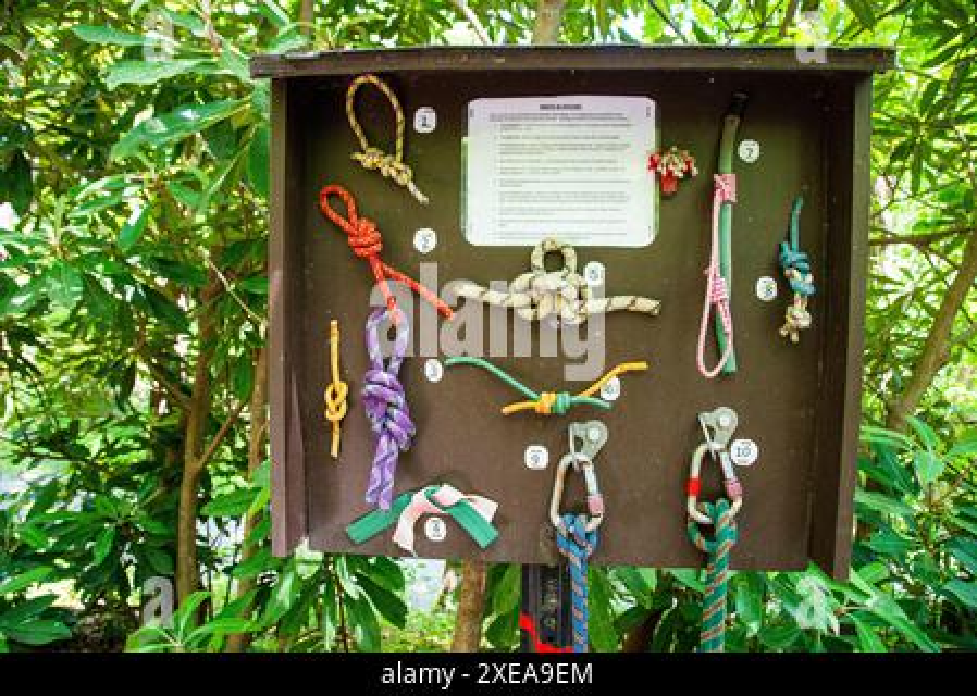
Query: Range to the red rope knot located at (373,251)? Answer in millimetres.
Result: 1542 millimetres
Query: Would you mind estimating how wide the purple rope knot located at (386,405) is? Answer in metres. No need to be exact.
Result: 0.07 metres
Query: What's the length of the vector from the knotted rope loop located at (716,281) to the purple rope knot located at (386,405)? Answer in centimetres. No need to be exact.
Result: 51 centimetres
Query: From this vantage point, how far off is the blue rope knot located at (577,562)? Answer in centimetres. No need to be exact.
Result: 150 centimetres
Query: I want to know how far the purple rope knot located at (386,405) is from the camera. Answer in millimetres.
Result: 1531 millimetres
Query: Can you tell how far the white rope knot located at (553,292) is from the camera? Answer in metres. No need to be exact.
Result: 1.51 metres
